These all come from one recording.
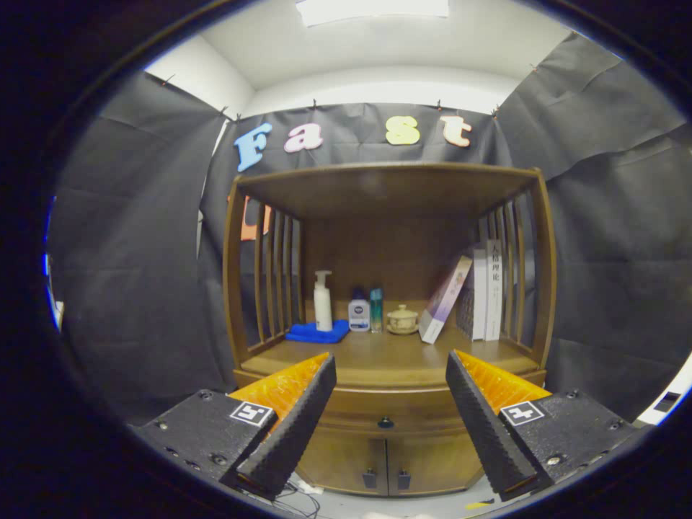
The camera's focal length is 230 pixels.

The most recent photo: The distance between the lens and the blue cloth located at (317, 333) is 54.8 centimeters.
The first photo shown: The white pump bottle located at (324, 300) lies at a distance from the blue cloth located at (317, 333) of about 10.4 centimeters.
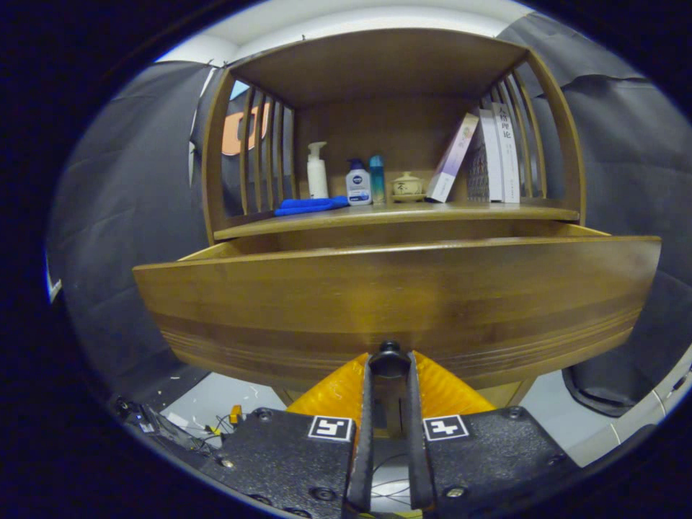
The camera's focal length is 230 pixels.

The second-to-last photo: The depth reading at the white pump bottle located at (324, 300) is 61.0 centimeters.
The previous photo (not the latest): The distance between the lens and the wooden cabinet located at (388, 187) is 41.4 centimeters.
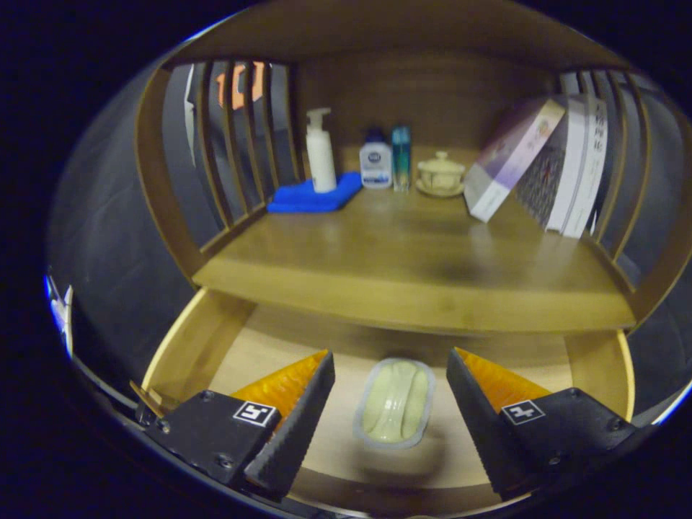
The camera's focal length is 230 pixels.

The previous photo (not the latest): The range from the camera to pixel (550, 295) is 10.9 centimeters.
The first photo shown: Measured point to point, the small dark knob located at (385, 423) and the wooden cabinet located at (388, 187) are 48.7 centimeters apart.
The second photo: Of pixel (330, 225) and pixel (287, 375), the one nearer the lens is pixel (287, 375).
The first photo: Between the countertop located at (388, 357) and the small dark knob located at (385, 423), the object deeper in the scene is the countertop.
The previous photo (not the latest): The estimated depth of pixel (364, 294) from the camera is 13.6 centimeters.
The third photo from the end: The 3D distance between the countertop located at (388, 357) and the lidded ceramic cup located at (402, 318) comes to 16.2 centimeters.
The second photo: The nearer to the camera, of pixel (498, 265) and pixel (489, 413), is pixel (489, 413).
